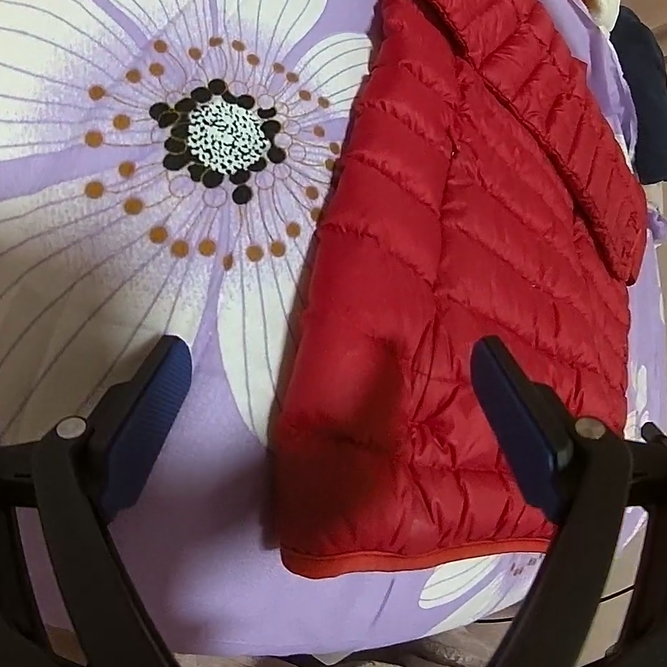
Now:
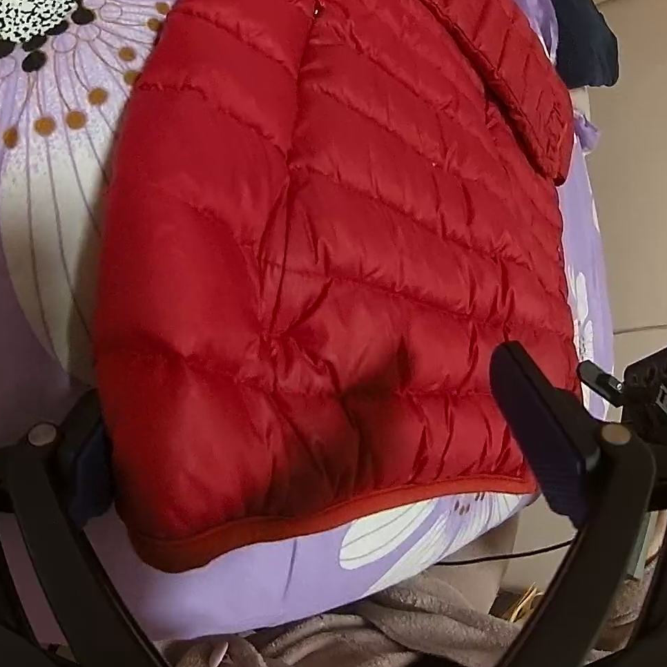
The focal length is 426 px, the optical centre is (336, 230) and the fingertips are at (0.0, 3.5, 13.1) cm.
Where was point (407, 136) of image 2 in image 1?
[516, 263]
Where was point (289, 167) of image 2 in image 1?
[434, 295]
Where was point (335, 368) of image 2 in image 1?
[455, 449]
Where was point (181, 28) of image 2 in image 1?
[356, 176]
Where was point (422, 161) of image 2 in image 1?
[526, 284]
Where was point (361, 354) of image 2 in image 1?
[474, 440]
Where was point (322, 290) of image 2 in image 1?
[452, 392]
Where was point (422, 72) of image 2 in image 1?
[528, 201]
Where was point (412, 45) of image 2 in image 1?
[522, 176]
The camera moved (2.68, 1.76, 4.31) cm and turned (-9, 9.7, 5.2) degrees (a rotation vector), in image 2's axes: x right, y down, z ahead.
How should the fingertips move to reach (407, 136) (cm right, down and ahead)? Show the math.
In image 1: (516, 263)
Lens distortion: too large to triangulate
Depth ≈ 18.1 cm
Right of the camera = (x - centre x) * depth / focal length = (407 - 336) * 18.1 / 426 = 3.0 cm
Down from the camera = (y - centre y) * depth / focal length = (136 - 230) * 18.1 / 426 = -4.0 cm
Offset = (right, down, depth) - fingertips = (3.0, -4.0, 18.1) - (0.0, 3.5, 13.1) = (3.0, -7.5, 5.0) cm
Would closing now pinch that exact spot? no
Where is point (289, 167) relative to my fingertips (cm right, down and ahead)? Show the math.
In image 1: (434, 295)
Lens distortion: small
Without the rotation = (434, 295) rotated by (9, -9.7, -5.2) degrees = (362, 221)
Parallax in x = 362 - 289 = 73 px
Pixels from centre = 362 - 336 = 26 px
Depth = (focal length * move right - pixels from centre * move ahead) / parallax = (426 * 2.68 - 26 * 4.31) / 73 = (1141.68 - 112.06) / 73 = 1029.62 / 73 = 14.1 cm
Right of the camera = (x - centre x) * depth / focal length = (289 - 336) * 14.1 / 426 = -1.6 cm
Down from the camera = (y - centre y) * depth / focal length = (167 - 230) * 14.1 / 426 = -2.1 cm
Offset = (right, down, depth) - fingertips = (-1.6, -2.1, 14.1) - (0.0, 3.5, 13.1) = (-1.6, -5.6, 1.0) cm
Would closing now pinch that exact spot? no
